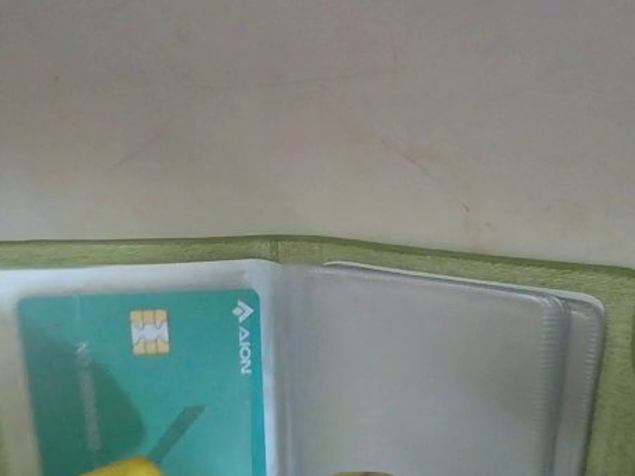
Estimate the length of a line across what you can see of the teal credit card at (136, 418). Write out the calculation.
Physical span ≈ 5.4 cm
Opposite edges: (34, 422), (264, 414)
Apparent span = sqrt((264 - 34)^2 + (422 - 414)^2) = 230 px
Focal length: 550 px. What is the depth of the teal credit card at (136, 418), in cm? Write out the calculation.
Distance from the camera = focal length * physical span / apparent span = 550 * 5.4 / 230 = 12.9 cm
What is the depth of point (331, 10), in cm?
12.5
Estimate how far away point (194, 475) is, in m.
0.136
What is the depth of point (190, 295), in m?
0.126
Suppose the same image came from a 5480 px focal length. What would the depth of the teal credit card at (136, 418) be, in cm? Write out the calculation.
Distance from the camera = focal length * physical span / apparent span = 5480 * 5.4 / 230 = 128.7 cm
